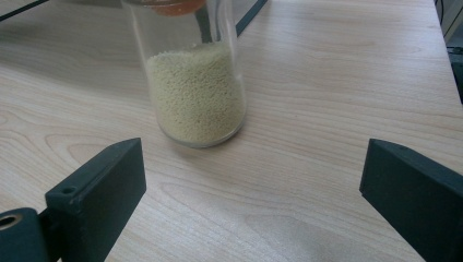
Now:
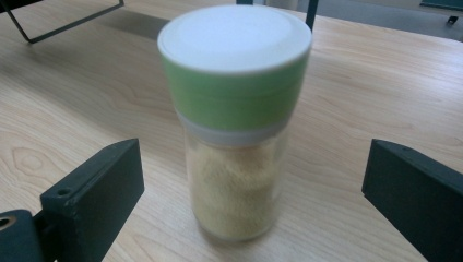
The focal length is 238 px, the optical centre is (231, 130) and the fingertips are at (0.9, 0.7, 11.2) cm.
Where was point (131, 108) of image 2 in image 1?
[96, 64]
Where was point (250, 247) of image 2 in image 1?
[220, 154]
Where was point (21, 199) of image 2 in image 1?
out of view
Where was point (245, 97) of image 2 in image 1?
out of view
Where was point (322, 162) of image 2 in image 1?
[288, 80]
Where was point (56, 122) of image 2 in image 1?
[20, 85]
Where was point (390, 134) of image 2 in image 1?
[352, 52]
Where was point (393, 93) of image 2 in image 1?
[356, 20]
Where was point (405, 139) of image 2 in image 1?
[368, 53]
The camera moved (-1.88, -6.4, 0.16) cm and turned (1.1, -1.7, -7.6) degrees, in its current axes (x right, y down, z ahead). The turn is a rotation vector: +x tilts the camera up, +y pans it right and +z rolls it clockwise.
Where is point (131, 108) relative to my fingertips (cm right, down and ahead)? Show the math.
Match in image 1: (96, 64)
Lens distortion: small
With the camera's turn undone = (96, 64) rotated by (-1.1, 1.7, 7.6) degrees = (115, 53)
Shift in y = 53 - 108 = -55 px
Pixels from centre = 53 - 130 = -77 px
Depth = (focal length * move down - pixels from centre * move ahead) / shift = (238 * (-6.4) - (-77) * 0.16) / (-55) = (-1523.2 - (-12.32)) / (-55) = -1510.88 / (-55) = 27.5 cm
Right of the camera = (x - centre x) * depth / focal length = (131 - 231) * 27.5 / 238 = -11.6 cm
Down from the camera = (y - centre y) * depth / focal length = (108 - 130) * 27.5 / 238 = -2.5 cm
Offset = (right, down, depth) - fingertips = (-11.6, -2.5, 27.5) - (0.9, 0.7, 11.2) = (-12.5, -3.2, 16.3) cm
Would the fingertips close on that exact spot? no
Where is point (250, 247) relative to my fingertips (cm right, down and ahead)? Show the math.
Match in image 1: (220, 154)
Lens distortion: small
With the camera's turn undone = (220, 154) rotated by (-1.1, 1.7, 7.6) degrees = (224, 157)
Shift in y = 157 - 247 = -90 px
Pixels from centre = 157 - 130 = 27 px
Depth = (focal length * move down - pixels from centre * move ahead) / shift = (238 * (-6.4) - 27 * 0.16) / (-90) = (-1523.2 - 4.32) / (-90) = -1527.52 / (-90) = 17.0 cm
Right of the camera = (x - centre x) * depth / focal length = (250 - 231) * 17.0 / 238 = 1.4 cm
Down from the camera = (y - centre y) * depth / focal length = (247 - 130) * 17.0 / 238 = 8.4 cm
Offset = (right, down, depth) - fingertips = (1.4, 8.4, 17.0) - (0.9, 0.7, 11.2) = (0.5, 7.7, 5.8) cm
Would the fingertips close on that exact spot? no
